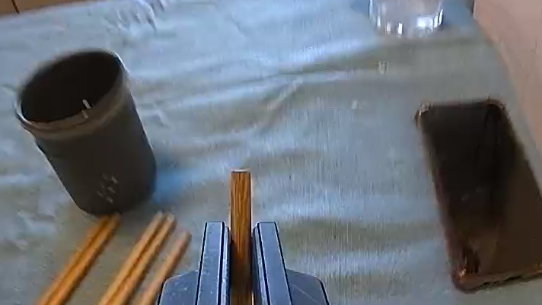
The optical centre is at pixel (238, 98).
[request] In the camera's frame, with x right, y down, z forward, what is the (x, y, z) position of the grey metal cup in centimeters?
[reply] [-8.5, 3.5, 31.2]
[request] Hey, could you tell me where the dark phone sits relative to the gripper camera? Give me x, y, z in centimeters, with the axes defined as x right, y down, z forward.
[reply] [17.4, 7.9, 26.0]
